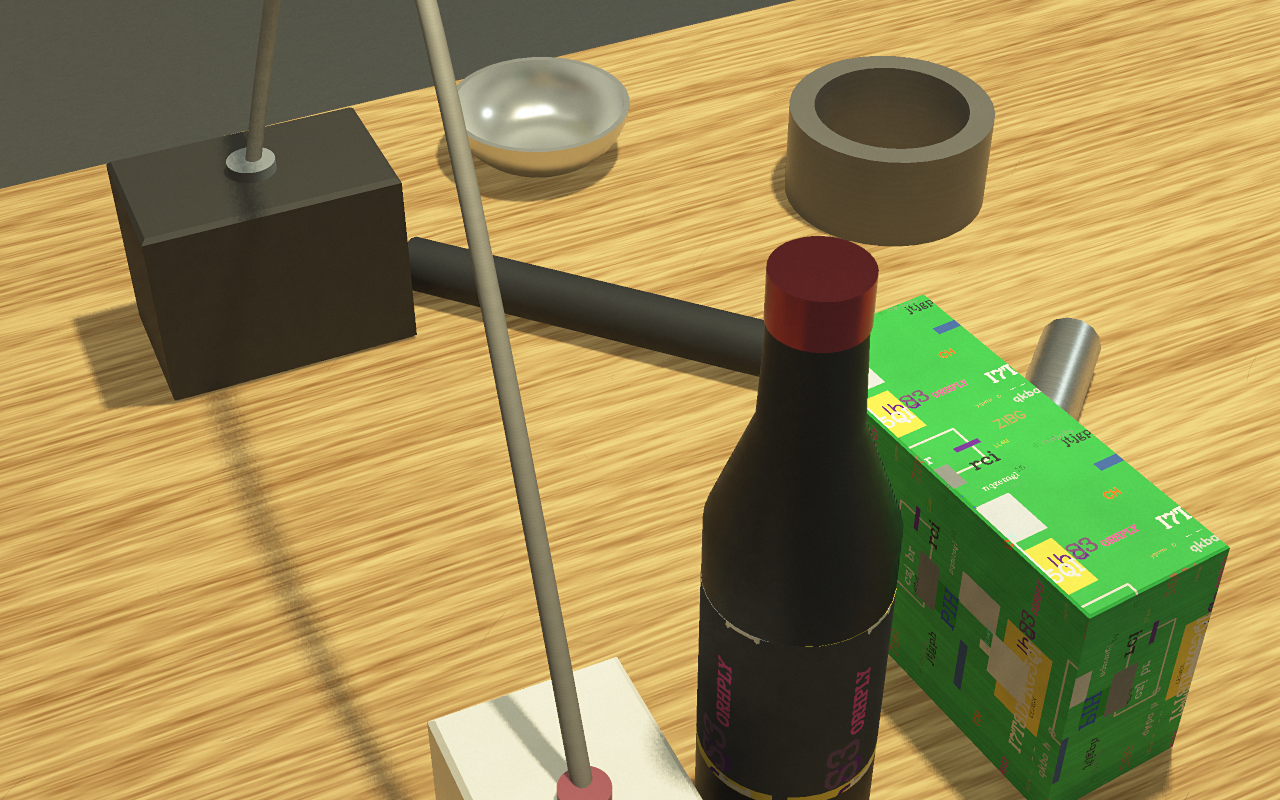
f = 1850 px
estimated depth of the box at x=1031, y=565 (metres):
0.591
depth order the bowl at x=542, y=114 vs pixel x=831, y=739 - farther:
bowl at x=542, y=114
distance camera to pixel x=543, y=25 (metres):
2.321
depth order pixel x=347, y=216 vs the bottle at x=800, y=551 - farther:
pixel x=347, y=216
